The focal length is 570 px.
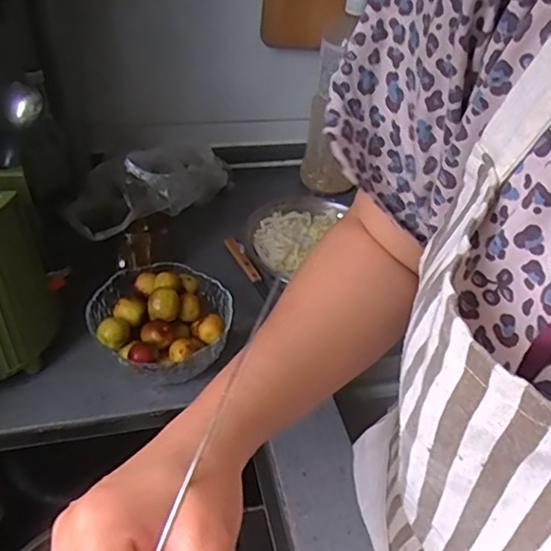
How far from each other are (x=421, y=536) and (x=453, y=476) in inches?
3.21

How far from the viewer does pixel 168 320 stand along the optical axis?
0.64m

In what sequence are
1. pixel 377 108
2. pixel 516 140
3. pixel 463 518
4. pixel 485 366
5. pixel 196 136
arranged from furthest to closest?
pixel 196 136 → pixel 377 108 → pixel 463 518 → pixel 516 140 → pixel 485 366

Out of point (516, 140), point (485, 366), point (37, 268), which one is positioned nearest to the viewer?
point (485, 366)

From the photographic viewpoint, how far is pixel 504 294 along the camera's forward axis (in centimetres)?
21.1

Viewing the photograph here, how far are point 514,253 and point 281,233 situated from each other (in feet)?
2.00

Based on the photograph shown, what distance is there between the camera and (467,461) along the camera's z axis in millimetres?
208

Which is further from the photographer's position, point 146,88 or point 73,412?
point 146,88

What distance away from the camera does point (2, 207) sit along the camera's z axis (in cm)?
51.7

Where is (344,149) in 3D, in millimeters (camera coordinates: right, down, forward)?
(36, -66, 300)

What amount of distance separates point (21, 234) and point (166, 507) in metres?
0.42

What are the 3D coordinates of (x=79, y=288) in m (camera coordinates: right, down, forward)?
(-0.233, 0.015, 0.684)

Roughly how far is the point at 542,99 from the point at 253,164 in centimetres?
83.8

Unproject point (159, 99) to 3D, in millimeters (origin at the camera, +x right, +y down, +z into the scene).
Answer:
(-217, -328, 1072)

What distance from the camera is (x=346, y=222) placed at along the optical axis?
0.40 metres

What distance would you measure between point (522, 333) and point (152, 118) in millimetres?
966

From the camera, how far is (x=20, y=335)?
601mm

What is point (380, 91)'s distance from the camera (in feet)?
1.02

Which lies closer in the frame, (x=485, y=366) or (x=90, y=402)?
(x=485, y=366)

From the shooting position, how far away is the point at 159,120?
1077mm

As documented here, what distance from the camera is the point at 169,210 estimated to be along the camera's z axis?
727 mm

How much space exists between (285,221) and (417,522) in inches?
23.03

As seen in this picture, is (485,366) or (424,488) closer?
(485,366)
